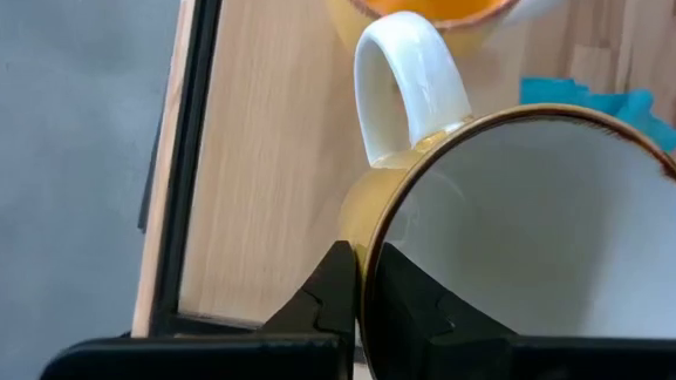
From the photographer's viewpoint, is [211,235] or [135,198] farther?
[135,198]

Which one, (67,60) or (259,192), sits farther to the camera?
(67,60)

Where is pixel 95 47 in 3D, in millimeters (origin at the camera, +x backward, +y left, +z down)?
(-1193, 770, -452)

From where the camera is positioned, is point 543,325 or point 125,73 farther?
point 125,73

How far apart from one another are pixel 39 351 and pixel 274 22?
1.430m

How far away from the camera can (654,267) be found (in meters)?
0.113

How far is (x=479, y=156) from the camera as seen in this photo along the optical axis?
115 mm

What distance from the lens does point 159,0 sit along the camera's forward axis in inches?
46.83

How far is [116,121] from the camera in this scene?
118.0 cm

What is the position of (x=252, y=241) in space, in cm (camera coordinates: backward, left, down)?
(-23.6, 5.3, 3.2)

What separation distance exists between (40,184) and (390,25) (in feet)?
4.727

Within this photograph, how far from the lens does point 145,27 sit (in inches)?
46.76

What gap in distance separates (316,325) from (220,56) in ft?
0.727

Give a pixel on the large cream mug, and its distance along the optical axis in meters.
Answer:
(530, 217), 0.123 meters

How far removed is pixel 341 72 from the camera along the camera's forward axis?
0.780 ft

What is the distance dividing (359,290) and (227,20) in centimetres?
21.7

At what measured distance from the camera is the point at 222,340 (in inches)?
1.37

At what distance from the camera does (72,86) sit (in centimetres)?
119.0
